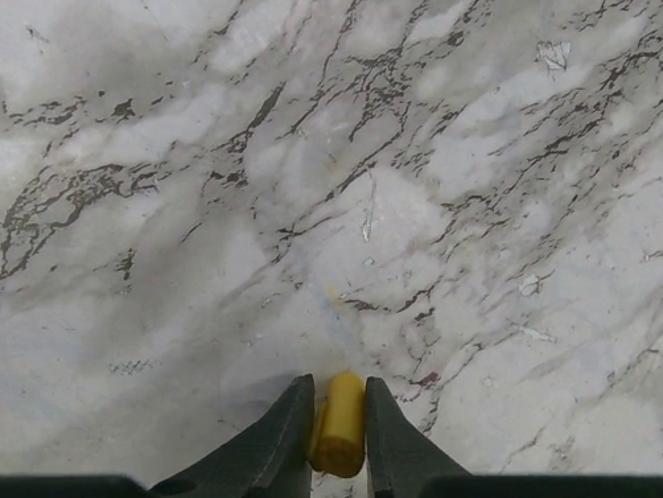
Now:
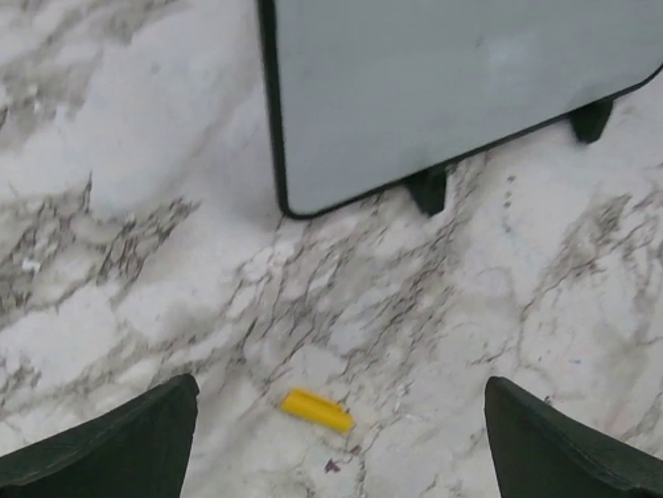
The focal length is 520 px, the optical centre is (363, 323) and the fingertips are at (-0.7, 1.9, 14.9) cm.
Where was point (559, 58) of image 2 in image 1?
out of view
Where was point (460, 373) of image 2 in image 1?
[629, 268]
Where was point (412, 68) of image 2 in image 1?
out of view
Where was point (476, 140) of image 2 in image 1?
out of view
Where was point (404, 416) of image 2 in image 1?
[522, 332]
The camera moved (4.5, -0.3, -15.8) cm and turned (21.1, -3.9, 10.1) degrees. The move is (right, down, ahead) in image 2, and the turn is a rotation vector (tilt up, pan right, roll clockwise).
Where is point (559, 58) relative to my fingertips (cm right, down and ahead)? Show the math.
In image 1: out of view, so can't triangulate
Estimated depth ≈ 28.9 cm
Right of the camera ≈ 11.0 cm
Down from the camera ≈ -14.9 cm
From the fingertips = (right, down, depth) - fingertips = (11.0, -14.9, 28.9) - (-0.7, 1.9, 14.9) = (11.7, -16.8, 14.0) cm
Is that point where the fingertips would close? no
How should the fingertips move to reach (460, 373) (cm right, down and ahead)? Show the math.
In image 1: (629, 268)
Lens distortion: small
Corrected for the turn = (629, 268) rotated by (-21.1, 3.9, -10.1) degrees = (682, 411)
Shift in x = 682 - 460 = 222 px
Pixels from centre = 682 - 363 = 319 px
Depth = (focal length · move right - pixels from centre · move ahead) / shift = (520 · 4.5 - 319 · (-15.8)) / 222 = (2340 - (-5040.2)) / 222 = 7380.2 / 222 = 33.2 cm
Right of the camera = (x - centre x) · depth / focal length = (460 - 363) · 33.2 / 520 = 6.2 cm
Down from the camera = (y - centre y) · depth / focal length = (373 - 323) · 33.2 / 520 = 3.2 cm
From the fingertips = (right, down, depth) - fingertips = (6.2, 3.2, 33.2) - (-0.7, 1.9, 14.9) = (6.9, 1.3, 18.3) cm
Is that point where the fingertips would close? no
